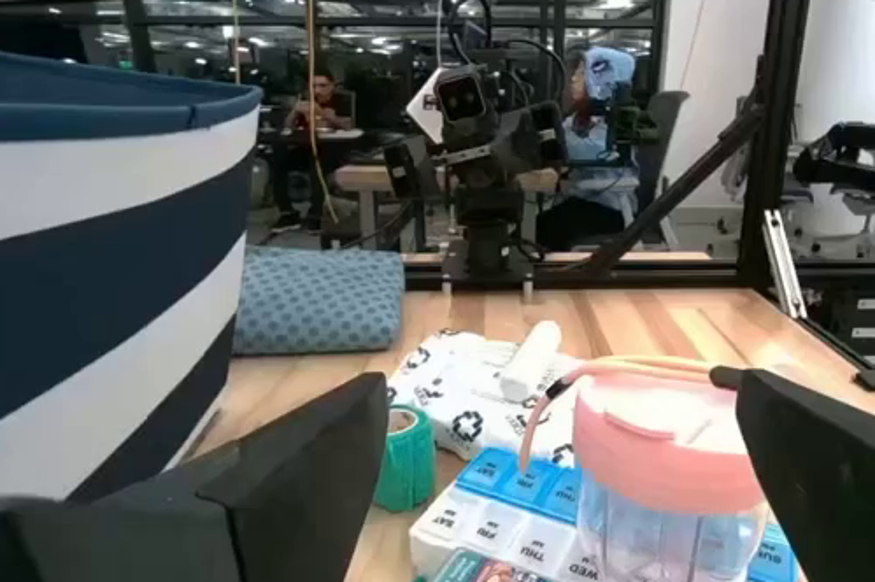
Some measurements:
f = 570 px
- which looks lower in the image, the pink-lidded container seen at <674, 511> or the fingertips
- The pink-lidded container seen at <674, 511>.
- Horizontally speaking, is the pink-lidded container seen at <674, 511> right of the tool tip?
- Yes.
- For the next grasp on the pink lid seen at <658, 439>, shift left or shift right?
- Right.
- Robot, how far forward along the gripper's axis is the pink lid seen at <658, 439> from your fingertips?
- 8.5 centimetres.
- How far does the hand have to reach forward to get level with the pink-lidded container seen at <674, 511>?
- 7.4 centimetres.
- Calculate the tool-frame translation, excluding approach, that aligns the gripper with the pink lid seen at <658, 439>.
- 4.3 centimetres to the right; 6.6 centimetres down.
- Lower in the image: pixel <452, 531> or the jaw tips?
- Pixel <452, 531>.
